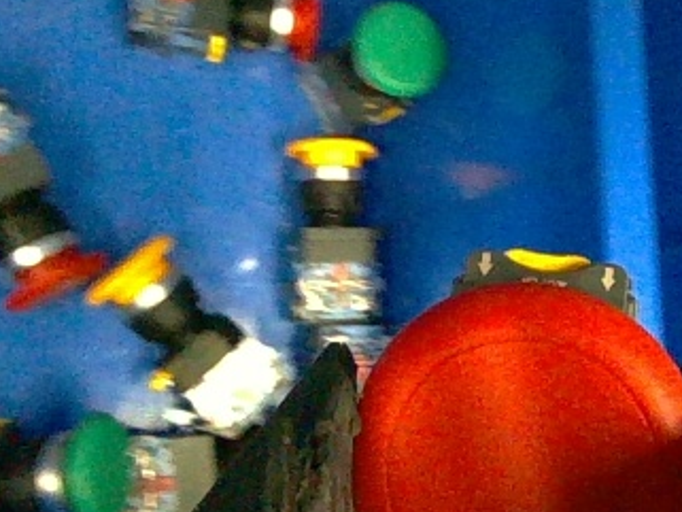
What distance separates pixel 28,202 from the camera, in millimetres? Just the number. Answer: 318
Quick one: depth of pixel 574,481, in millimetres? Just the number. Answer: 85
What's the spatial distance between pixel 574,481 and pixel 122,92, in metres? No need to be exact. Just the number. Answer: 0.31
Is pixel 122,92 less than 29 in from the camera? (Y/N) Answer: Y.
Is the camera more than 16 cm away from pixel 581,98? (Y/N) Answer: Y.
